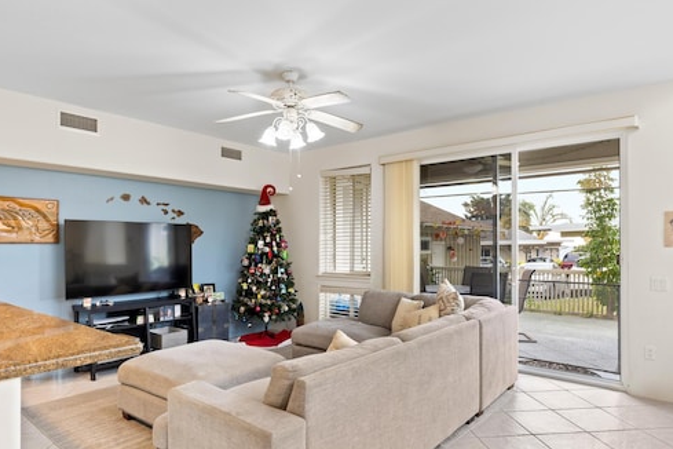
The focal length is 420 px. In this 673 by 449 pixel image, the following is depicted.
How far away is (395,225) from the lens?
5.14 metres

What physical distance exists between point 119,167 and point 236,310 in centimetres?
244

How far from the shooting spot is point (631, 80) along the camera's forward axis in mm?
3512

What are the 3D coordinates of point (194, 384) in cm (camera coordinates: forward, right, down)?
(213, -71, 81)

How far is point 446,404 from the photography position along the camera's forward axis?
8.92 feet

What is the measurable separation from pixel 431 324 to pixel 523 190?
2.28 m

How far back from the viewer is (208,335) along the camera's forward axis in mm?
5164

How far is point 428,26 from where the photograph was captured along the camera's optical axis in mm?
2603

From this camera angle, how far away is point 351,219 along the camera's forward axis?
19.0ft

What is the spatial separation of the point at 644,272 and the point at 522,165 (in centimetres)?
145

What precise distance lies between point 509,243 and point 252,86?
298 cm

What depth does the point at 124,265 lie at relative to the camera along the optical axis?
4.63 meters

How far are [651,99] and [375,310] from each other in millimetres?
3161

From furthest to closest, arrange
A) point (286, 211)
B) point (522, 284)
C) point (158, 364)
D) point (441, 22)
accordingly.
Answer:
point (286, 211) → point (522, 284) → point (158, 364) → point (441, 22)

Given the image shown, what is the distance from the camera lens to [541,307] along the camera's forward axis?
4354 mm

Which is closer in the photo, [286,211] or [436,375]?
[436,375]

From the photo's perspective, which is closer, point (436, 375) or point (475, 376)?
point (436, 375)

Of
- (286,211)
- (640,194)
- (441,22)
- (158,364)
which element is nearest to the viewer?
(441,22)

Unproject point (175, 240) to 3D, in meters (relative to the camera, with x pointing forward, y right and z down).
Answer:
(5.10, -1.93, 0.19)

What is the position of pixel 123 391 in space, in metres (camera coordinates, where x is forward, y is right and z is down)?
(3.17, -1.59, 1.25)

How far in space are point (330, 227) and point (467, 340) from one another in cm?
326

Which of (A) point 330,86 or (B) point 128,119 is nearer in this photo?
(A) point 330,86

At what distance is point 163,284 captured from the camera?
496cm
